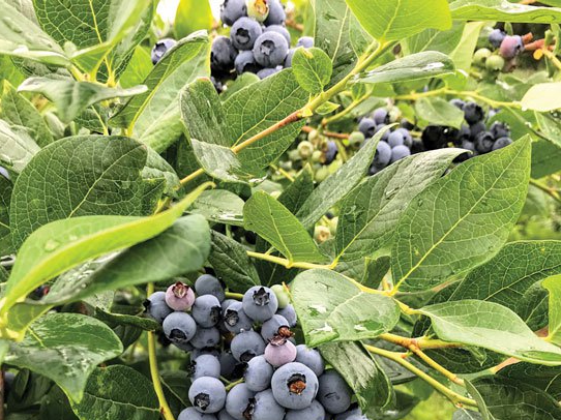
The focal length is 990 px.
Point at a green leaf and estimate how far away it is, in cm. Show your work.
Pixel: (81, 245)
Endpoints: (6, 282), (205, 185)
Apparent size = √((205 − 6)² + (282 − 185)²) = 221 px
Physical size ≈ 5.9 cm
Distance from the camera = focal length × physical size / apparent size = 990 × 5.9 / 221 = 26.4 cm
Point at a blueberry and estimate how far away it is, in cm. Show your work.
Pixel: (294, 386)
Endpoints: (283, 366), (306, 407)
Apparent size = √((306 − 283)² + (407 − 366)²) = 47 px
Physical size ≈ 1.7 cm
Distance from the camera = focal length × physical size / apparent size = 990 × 1.7 / 47 = 35.8 cm
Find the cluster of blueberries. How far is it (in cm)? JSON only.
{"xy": [268, 384], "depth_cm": 36.2}
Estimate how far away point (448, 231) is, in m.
0.359
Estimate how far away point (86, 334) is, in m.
0.303
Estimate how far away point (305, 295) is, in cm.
32.4
